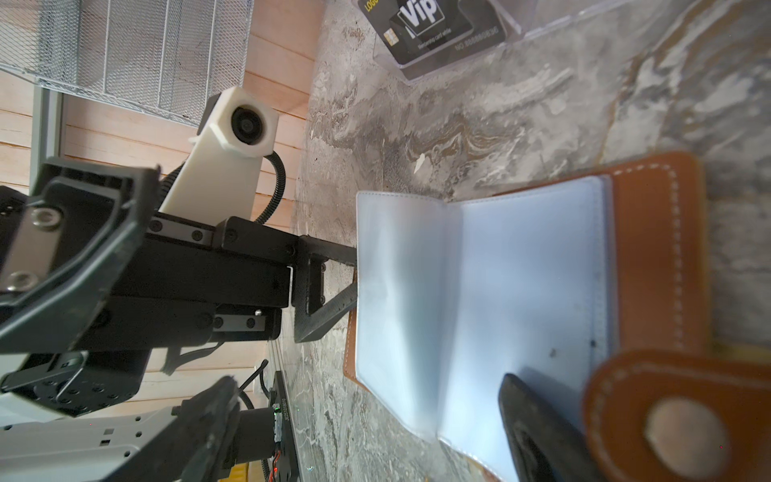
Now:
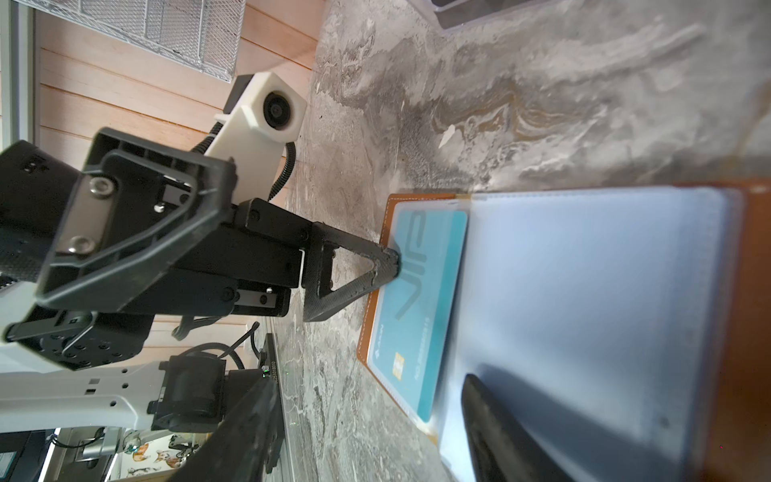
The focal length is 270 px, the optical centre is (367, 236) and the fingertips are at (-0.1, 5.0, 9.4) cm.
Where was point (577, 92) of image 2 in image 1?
[505, 120]
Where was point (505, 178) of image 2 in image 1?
[464, 190]
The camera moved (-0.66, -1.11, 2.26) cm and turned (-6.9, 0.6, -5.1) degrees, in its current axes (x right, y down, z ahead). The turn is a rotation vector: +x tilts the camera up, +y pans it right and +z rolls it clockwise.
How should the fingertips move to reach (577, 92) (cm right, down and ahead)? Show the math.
Same point in image 1: (505, 120)
Lens distortion: small
With the camera's turn undone = (505, 120) rotated by (6.9, -0.6, 5.1) degrees = (521, 94)
Shift in x = 521 - 577 = -56 px
Pixels from centre = 521 - 367 = 154 px
Depth = (focal length · move right - pixels from centre · move ahead) / shift = (270 · (-0.66) - 154 · 2.26) / (-56) = (-178.2 - 348.04) / (-56) = -526.24 / (-56) = 9.4 cm
Right of the camera ≈ 7.3 cm
Down from the camera ≈ -4.7 cm
Offset = (right, down, depth) - fingertips = (7.3, -4.7, 9.4) - (-0.1, 5.0, 9.4) = (7.4, -9.7, 0.0) cm
Is that point where the fingertips would close? no
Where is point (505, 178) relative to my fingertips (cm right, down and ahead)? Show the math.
Same point in image 1: (464, 190)
Lens distortion: small
With the camera's turn undone = (464, 190) rotated by (6.9, -0.6, 5.1) degrees = (469, 165)
Shift in x = 469 - 505 = -36 px
Pixels from centre = 469 - 367 = 102 px
Depth = (focal length · move right - pixels from centre · move ahead) / shift = (270 · (-0.66) - 102 · 2.26) / (-36) = (-178.2 - 230.52) / (-36) = -408.72 / (-36) = 11.4 cm
Right of the camera ≈ 5.9 cm
Down from the camera ≈ -2.3 cm
Offset = (right, down, depth) - fingertips = (5.9, -2.3, 11.4) - (-0.1, 5.0, 9.4) = (6.0, -7.3, 2.0) cm
Is that point where the fingertips would close? no
